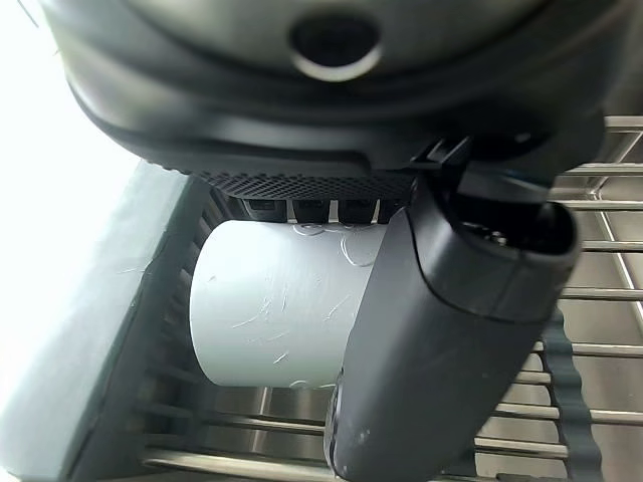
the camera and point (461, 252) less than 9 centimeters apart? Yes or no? yes
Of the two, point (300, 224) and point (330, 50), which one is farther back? point (300, 224)
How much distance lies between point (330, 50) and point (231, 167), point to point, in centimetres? 3.1 centimeters
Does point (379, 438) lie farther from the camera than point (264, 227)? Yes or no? no
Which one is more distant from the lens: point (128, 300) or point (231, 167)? point (128, 300)
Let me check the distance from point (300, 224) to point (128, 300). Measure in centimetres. 7.3 centimeters
